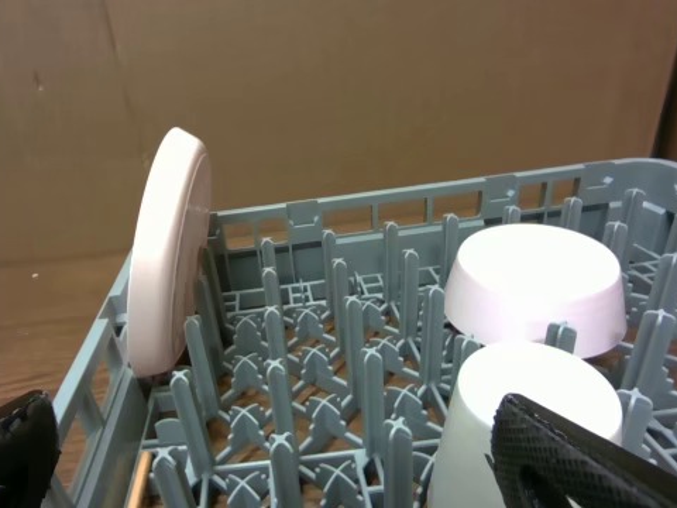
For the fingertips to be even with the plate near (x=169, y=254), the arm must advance 17cm.
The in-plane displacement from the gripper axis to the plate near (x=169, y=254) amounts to 6cm to the left and 4cm down.
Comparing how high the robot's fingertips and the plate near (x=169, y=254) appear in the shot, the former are lower.
